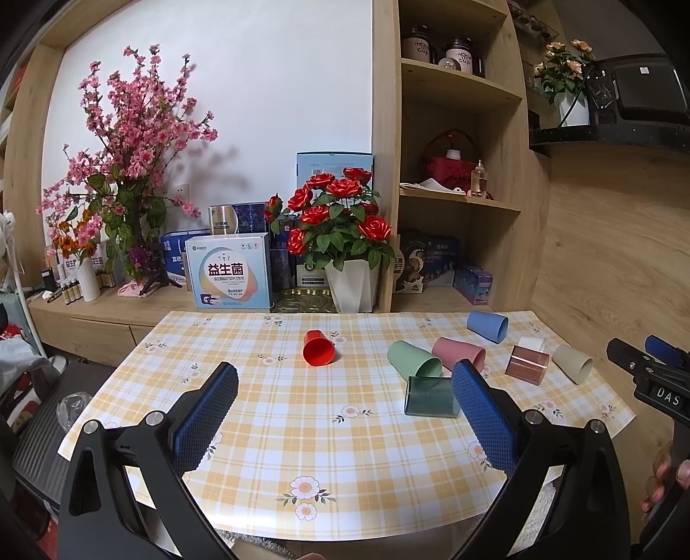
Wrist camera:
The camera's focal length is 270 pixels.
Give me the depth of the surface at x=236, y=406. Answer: Approximately 41.1 cm.
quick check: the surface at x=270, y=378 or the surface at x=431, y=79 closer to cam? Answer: The surface at x=270, y=378 is closer to the camera.
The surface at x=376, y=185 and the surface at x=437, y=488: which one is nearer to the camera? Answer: The surface at x=437, y=488 is closer.
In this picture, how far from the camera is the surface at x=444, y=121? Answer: It's roughly 84.2 cm from the lens.
